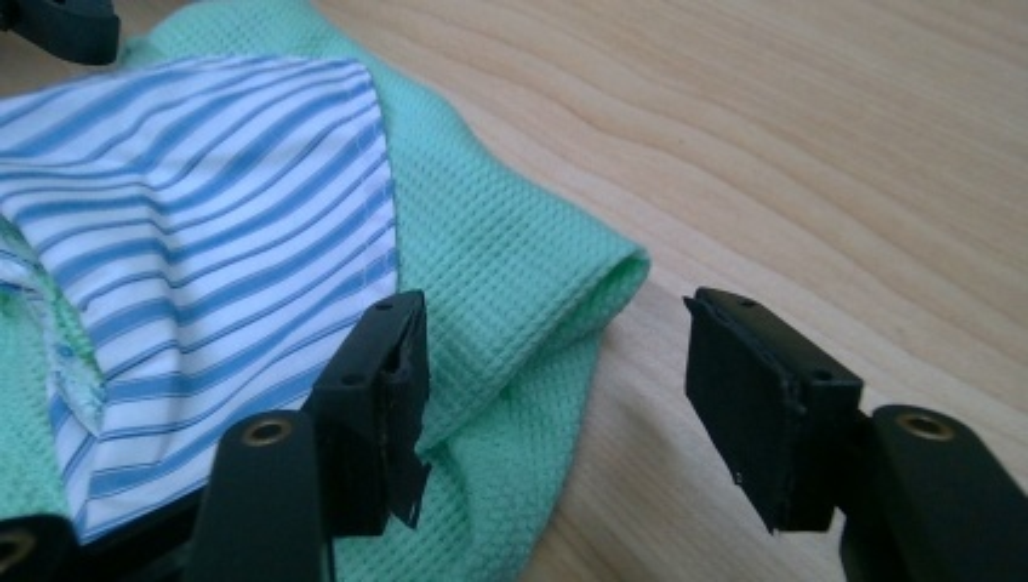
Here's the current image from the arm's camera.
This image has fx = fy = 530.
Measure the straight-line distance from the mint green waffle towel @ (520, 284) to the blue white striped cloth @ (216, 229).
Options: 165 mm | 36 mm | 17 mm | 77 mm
77 mm
